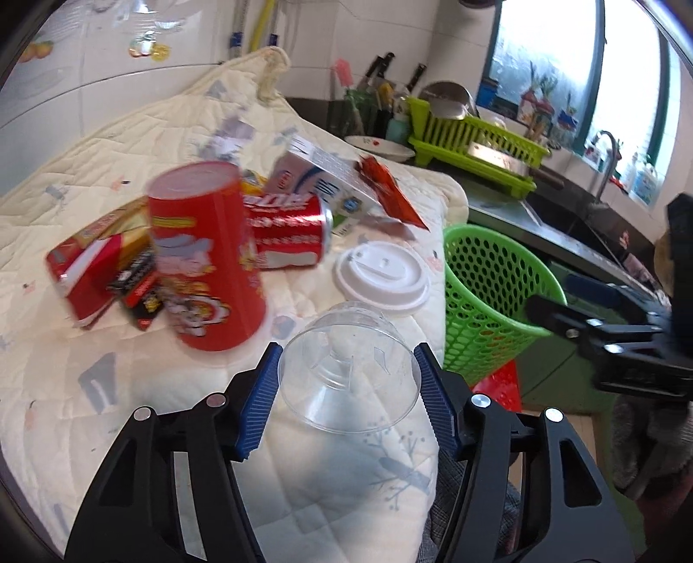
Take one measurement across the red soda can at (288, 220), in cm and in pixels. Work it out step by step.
Real size ~ 6.5 cm
Edges: (286, 193), (292, 267)
Size in the image = sqrt((292 - 286)**2 + (267 - 193)**2) = 74 px
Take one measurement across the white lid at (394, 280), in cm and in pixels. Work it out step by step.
Real size ~ 9.7 cm
Edges: (337, 258), (430, 295)
Size in the image = sqrt((430 - 337)**2 + (295 - 258)**2) = 100 px
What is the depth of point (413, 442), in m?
0.14
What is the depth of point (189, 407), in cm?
13.3
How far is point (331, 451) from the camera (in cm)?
13.2
